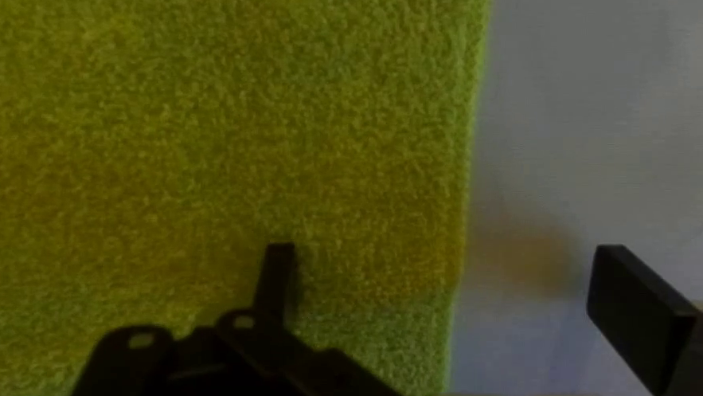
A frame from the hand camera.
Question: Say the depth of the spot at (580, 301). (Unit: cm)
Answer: 16.9 centimetres

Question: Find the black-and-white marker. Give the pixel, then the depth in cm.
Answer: black-and-white marker not found

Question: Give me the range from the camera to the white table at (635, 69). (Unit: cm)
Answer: 15.2 centimetres

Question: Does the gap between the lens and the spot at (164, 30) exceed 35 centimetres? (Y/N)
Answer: N

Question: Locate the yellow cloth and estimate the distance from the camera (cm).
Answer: (182, 78), 14.4 centimetres

